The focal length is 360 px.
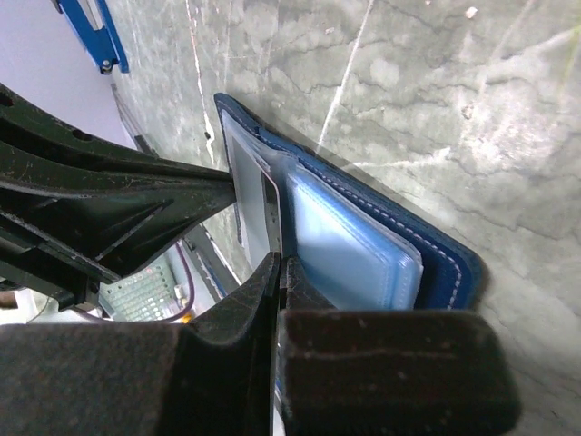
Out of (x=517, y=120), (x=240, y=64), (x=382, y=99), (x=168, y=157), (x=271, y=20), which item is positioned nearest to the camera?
(x=517, y=120)

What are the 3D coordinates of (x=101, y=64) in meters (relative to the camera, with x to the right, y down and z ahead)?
(-0.235, -0.182, 0.424)

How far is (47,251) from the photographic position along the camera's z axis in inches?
6.74

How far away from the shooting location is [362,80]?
97 mm

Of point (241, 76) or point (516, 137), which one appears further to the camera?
point (241, 76)

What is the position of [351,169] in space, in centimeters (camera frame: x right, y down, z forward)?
(1.8, -1.5, 11.5)

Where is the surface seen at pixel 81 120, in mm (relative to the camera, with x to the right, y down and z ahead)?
(-410, -180, 671)

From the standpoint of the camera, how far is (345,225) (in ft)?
0.37

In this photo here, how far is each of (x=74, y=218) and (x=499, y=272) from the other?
18.1 cm

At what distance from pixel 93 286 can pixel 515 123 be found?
0.676ft

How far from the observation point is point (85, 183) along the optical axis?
0.16 metres

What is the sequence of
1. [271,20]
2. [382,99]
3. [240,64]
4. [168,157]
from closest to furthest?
[382,99], [271,20], [240,64], [168,157]

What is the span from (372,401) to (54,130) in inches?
7.34

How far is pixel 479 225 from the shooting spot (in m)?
0.08

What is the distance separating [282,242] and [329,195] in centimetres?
4.7

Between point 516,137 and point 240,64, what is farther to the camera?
point 240,64

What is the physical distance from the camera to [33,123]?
0.520ft

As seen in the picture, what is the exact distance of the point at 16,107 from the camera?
0.516ft

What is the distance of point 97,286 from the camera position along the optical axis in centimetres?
19.6

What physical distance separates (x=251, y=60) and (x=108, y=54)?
37.2 cm

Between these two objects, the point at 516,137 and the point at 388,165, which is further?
the point at 388,165

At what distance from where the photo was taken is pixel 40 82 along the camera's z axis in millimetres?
600

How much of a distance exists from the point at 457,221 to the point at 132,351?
2.96 inches
